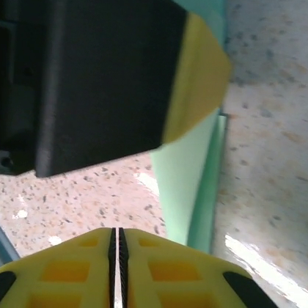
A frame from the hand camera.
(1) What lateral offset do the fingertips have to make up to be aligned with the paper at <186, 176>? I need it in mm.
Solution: right by 33 mm
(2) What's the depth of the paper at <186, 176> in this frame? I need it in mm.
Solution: about 138 mm
